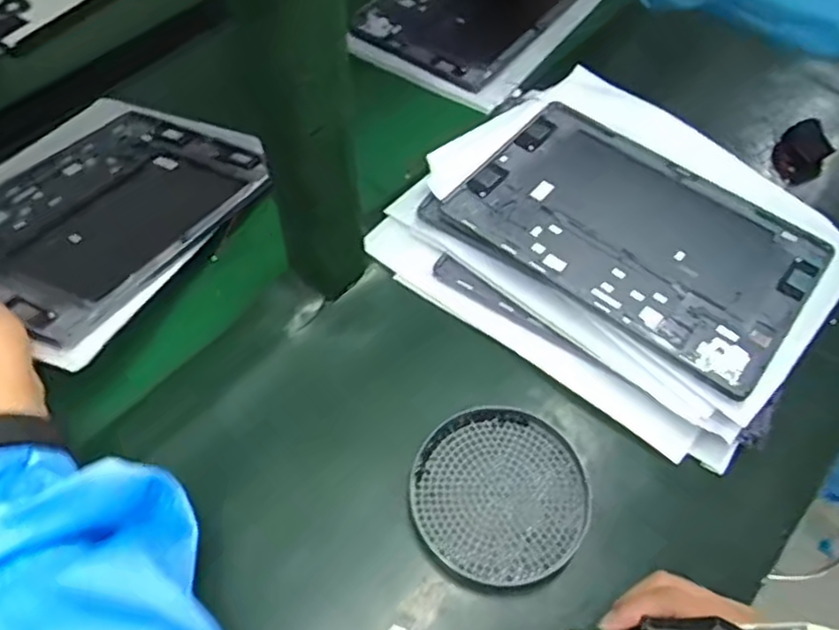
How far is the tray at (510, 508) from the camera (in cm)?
44.9
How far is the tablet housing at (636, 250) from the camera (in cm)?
52.4
